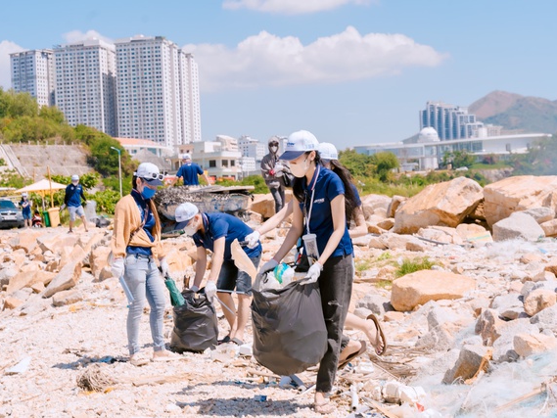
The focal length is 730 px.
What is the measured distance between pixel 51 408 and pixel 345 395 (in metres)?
2.10

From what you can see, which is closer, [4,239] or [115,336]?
[115,336]

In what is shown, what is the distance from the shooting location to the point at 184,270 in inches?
437

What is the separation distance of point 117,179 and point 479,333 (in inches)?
2802

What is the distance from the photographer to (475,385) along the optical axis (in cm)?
432

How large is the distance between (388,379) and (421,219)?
9.10m

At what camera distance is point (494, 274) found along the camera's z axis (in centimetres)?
938

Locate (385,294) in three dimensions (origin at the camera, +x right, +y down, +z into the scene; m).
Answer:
(1.28, 1.02, 8.78)

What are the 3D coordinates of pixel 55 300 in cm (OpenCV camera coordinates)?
(-321, 131, 1056)

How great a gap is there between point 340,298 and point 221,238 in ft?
5.52

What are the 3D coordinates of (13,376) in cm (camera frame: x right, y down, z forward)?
(-236, 149, 654)

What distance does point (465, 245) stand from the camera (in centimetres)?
1242

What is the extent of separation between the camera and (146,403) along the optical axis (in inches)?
196

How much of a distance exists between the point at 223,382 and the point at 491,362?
6.43 ft

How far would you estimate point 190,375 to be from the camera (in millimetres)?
5600

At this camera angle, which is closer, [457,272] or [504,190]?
[457,272]

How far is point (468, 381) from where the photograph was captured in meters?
4.51

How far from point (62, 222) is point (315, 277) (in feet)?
73.3

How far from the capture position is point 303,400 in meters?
4.77

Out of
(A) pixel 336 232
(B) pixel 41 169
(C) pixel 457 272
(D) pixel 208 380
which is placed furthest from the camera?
(B) pixel 41 169

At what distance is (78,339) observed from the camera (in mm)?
7639

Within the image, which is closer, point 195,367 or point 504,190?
point 195,367

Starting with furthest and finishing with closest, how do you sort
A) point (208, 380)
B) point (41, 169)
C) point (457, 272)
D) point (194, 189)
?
point (41, 169), point (194, 189), point (457, 272), point (208, 380)
